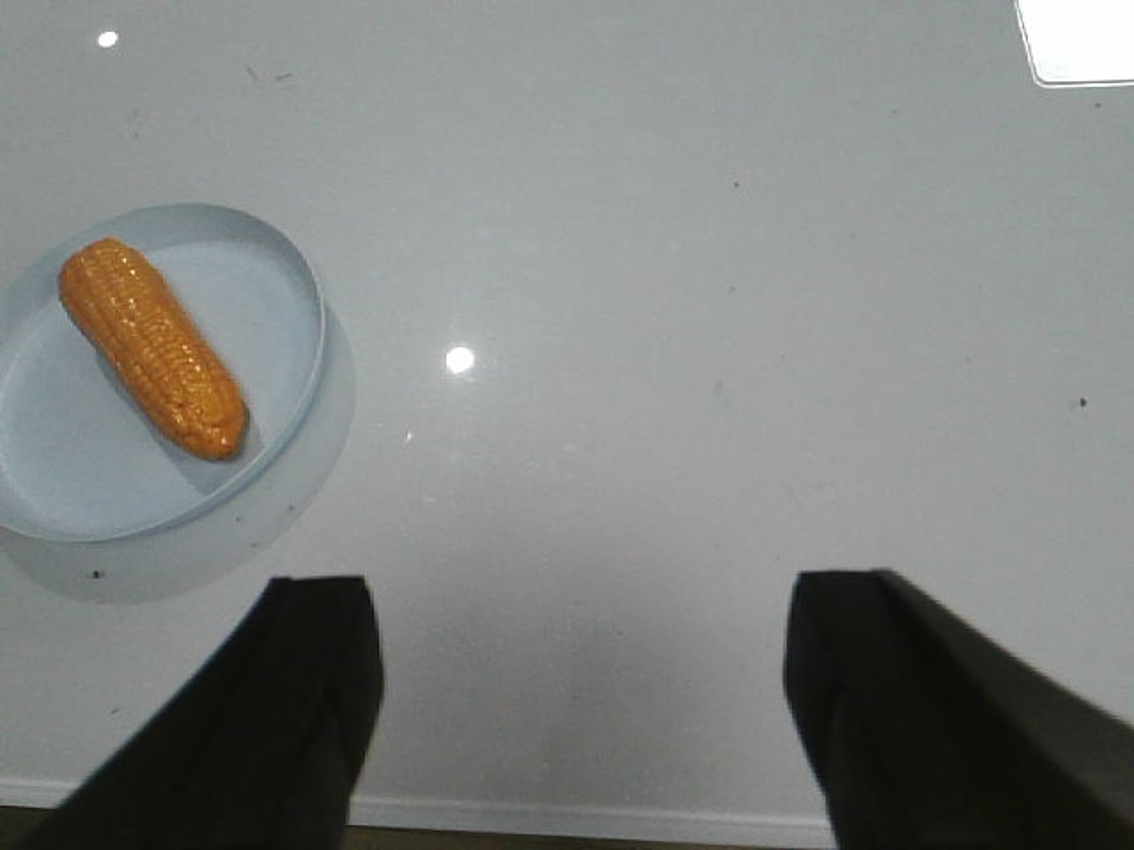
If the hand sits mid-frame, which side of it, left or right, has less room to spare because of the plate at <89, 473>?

left

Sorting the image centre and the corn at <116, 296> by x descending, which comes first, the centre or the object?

the centre

